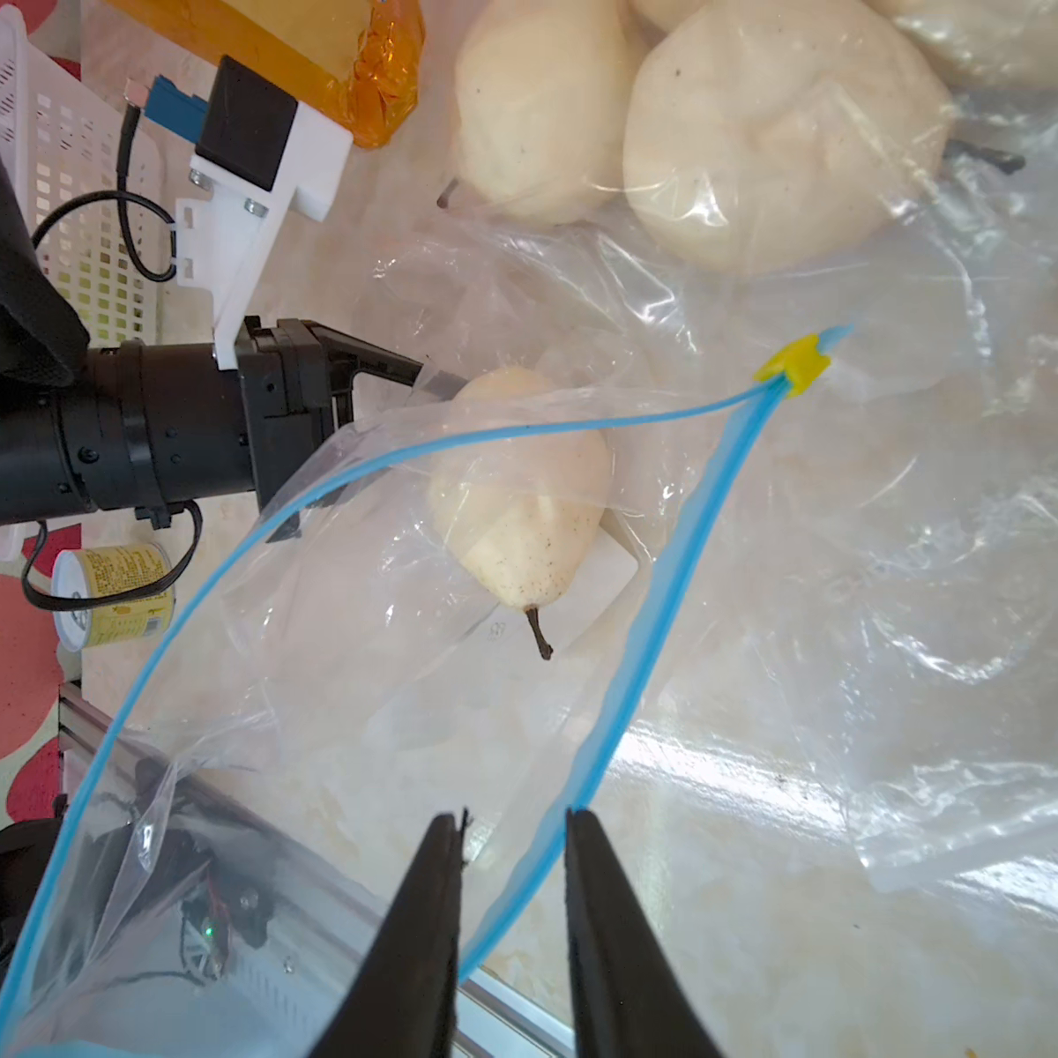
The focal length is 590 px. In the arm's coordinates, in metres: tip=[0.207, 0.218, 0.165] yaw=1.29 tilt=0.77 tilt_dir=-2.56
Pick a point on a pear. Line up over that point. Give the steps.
Pear: at (521, 495)
Going straight down, the gripper lands at: (758, 659)
Gap right in the picture ≈ -0.064 m
Gap up in the picture ≈ 0.056 m
Picture right, in the arm's axes = (cos(yaw), sin(yaw)) = (cos(1.29), sin(1.29)) = (0.277, 0.961)
Picture up, in the arm's axes = (-sin(yaw), cos(yaw)) = (-0.961, 0.277)
Move = gap right × picture right + gap up × picture up = -0.064 × (0.277, 0.961) + 0.056 × (-0.961, 0.277) = (-0.072, -0.046) m
Target = tip + move = (0.207, 0.218) + (-0.072, -0.046) = (0.135, 0.172) m
Length of the move = √((-0.072)² + (-0.046)²) = 0.085 m
Lined up before the move (within 0.02 m)? 0.085 ≥ 0.02, so no
